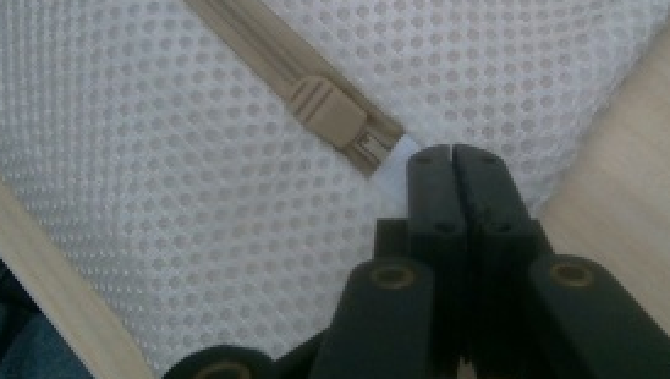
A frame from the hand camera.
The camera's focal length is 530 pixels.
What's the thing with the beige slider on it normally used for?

It's normally used for holding delicate clothes in the washing machine.

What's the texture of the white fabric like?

It's an open mesh with rows of small holes all over.

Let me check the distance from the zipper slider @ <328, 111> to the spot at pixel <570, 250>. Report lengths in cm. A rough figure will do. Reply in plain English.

Straight-line distance, the zipper slider @ <328, 111> to the spot at pixel <570, 250>: 6 centimeters.

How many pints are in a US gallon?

8 pints

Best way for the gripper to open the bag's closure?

Grip the slider and pull along the track

